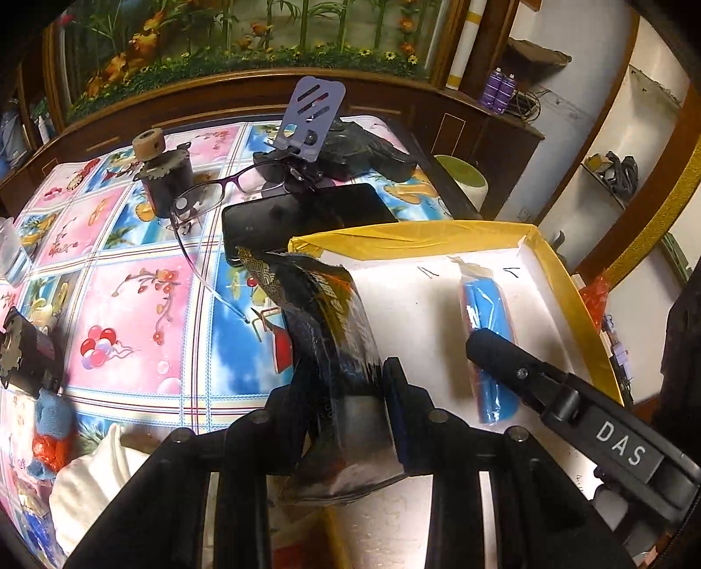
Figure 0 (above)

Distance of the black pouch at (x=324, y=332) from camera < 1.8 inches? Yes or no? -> no
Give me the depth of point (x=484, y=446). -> The camera is 2.5 inches from point (x=484, y=446).
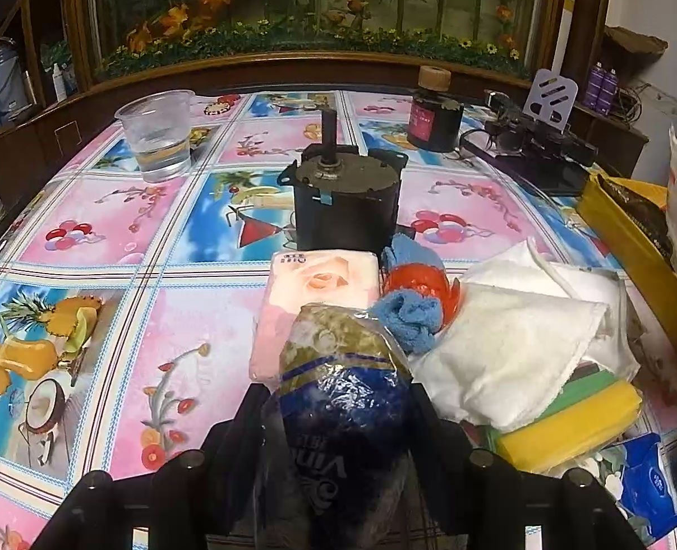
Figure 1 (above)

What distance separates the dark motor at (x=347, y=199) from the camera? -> Roughly 6.5 inches from the viewpoint.
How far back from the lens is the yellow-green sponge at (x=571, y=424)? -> 4.1 inches, roughly.
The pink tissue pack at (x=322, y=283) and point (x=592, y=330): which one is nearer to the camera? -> Point (x=592, y=330), by the look of it.
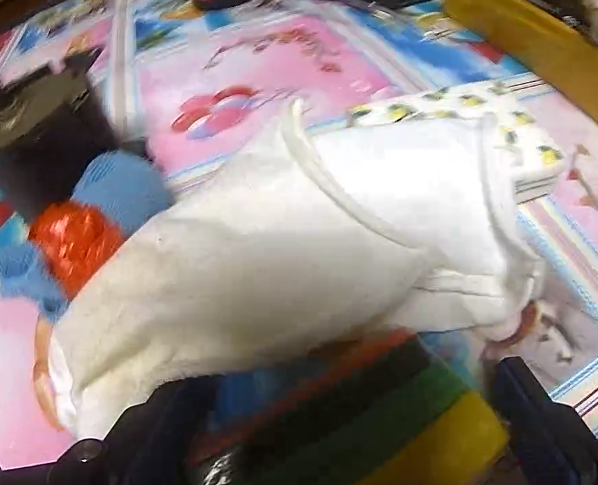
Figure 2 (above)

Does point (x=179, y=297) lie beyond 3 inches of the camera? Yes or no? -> yes
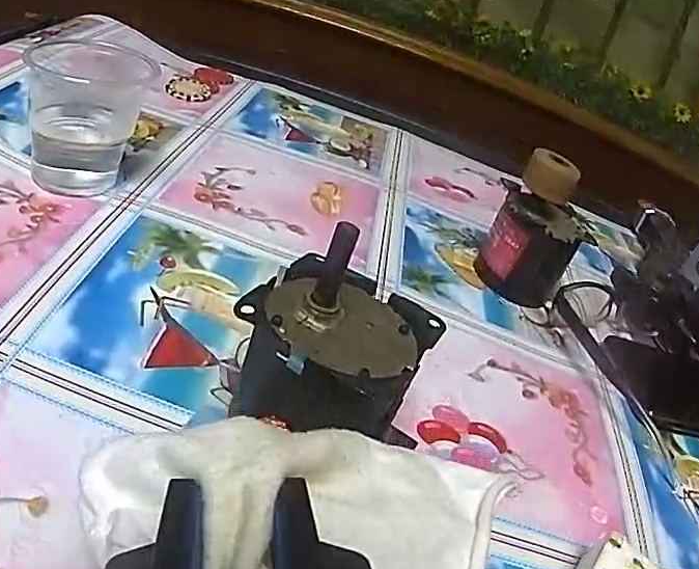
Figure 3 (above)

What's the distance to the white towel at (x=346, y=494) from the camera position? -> About 5.8 inches from the camera.
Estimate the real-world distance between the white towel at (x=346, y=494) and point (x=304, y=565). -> About 2.2 inches, straight-line.
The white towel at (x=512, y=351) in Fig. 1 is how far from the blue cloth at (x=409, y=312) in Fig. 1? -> I'd say 1.8 inches.
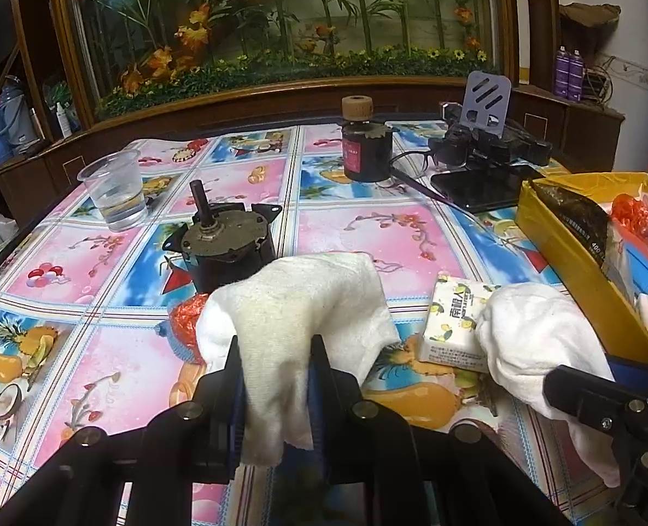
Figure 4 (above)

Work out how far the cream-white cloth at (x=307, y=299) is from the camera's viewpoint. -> About 4.5 inches from the camera.
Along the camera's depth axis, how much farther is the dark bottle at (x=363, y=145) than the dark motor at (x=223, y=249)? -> About 6.3 inches.
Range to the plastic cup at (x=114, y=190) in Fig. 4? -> It's 11.9 inches away.
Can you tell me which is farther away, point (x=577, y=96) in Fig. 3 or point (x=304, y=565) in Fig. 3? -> That would be point (x=577, y=96) in Fig. 3.
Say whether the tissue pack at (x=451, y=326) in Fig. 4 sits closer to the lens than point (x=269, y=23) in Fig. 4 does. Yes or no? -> yes
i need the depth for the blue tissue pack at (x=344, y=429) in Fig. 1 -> It's about 3.7 inches away.
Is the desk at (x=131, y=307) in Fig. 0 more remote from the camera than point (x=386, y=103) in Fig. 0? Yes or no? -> no
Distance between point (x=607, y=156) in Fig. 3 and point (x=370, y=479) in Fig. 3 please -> About 50.5 inches.
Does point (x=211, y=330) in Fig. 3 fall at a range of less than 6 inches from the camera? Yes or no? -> no
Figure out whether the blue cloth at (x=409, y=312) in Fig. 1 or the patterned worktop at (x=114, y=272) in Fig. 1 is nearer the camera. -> The closer one is the blue cloth.
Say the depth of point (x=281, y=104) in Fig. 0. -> Point (x=281, y=104) in Fig. 0 sits about 34.1 inches away.
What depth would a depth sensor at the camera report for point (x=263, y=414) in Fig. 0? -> It's 2.9 inches away.
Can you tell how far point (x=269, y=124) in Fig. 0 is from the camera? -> Close to 14.8 inches.
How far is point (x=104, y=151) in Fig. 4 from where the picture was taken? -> 45.7 inches from the camera.
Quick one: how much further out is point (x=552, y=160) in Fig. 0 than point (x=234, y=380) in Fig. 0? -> Approximately 31.1 inches.
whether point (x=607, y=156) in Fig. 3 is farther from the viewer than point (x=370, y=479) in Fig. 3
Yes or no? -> yes
